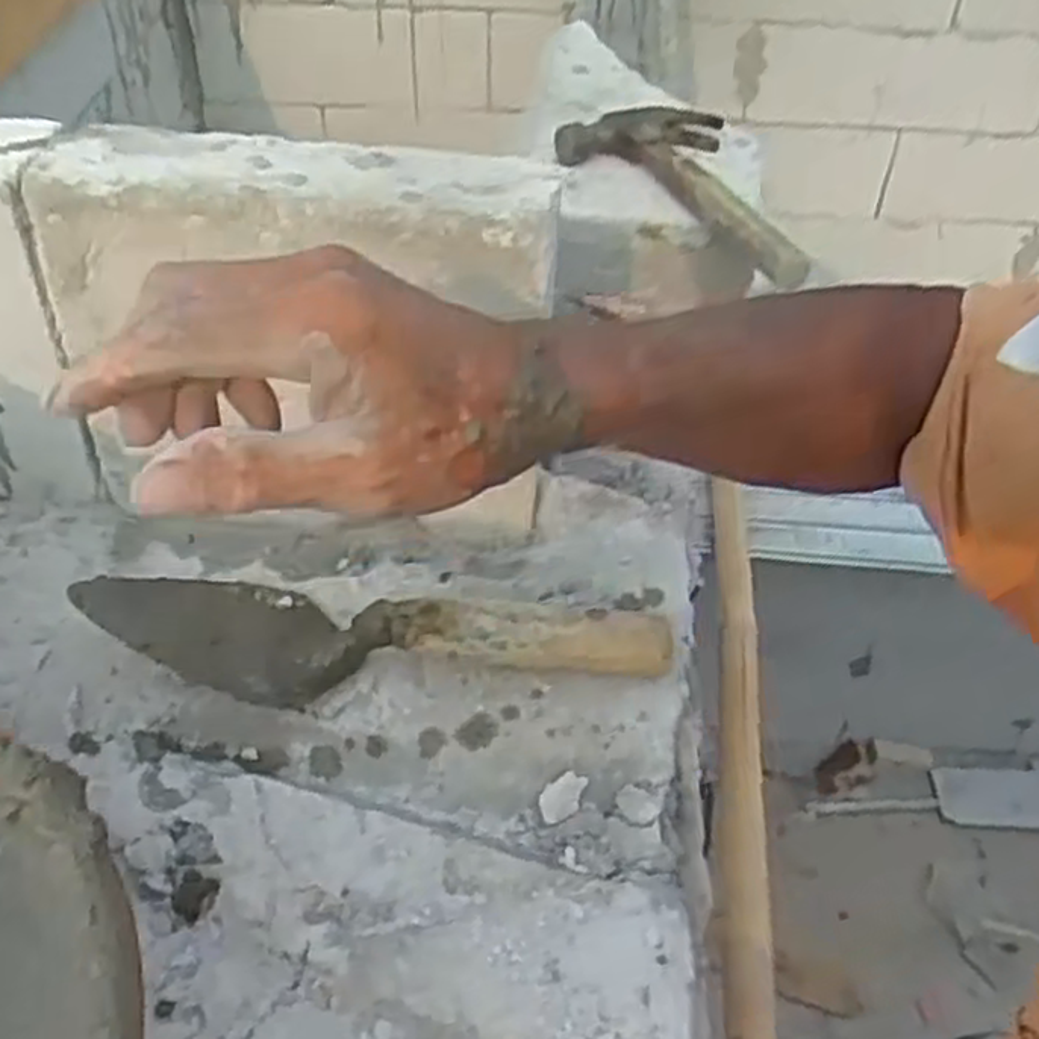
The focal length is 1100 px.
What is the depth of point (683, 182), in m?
0.842
